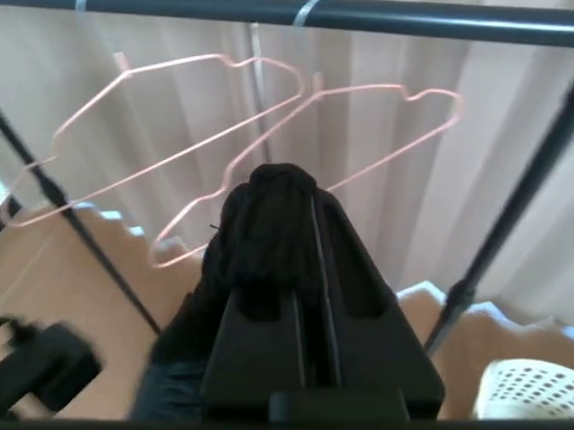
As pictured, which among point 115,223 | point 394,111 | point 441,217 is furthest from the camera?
point 115,223

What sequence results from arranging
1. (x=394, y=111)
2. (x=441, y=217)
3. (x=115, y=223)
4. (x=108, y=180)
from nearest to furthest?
(x=394, y=111), (x=441, y=217), (x=108, y=180), (x=115, y=223)

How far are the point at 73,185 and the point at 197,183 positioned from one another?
619 mm

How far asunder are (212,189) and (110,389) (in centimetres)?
77.1

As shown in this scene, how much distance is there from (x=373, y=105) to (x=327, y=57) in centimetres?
14.2

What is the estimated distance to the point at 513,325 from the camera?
4.474ft

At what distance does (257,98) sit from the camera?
2.821ft

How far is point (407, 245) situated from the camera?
1.129m

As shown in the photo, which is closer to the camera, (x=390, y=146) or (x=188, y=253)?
(x=390, y=146)

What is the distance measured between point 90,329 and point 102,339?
0.074 meters

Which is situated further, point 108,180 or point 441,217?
point 108,180

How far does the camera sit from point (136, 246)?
1.662 metres

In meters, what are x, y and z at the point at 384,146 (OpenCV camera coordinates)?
(0.227, -0.160, 0.918)

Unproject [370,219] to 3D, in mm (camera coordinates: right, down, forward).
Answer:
(238, 12, 1129)

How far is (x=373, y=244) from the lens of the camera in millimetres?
1221

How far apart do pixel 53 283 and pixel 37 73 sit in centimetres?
89.4

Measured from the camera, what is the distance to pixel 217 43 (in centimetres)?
81.2

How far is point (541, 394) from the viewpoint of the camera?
1.068m

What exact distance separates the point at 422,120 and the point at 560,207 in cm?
39.8

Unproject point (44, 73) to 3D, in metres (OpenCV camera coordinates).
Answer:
(-0.666, -0.390, 1.031)

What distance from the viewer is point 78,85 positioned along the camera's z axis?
1024 millimetres

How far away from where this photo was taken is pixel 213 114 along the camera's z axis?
38.13 inches

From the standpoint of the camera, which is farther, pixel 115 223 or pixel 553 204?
pixel 115 223
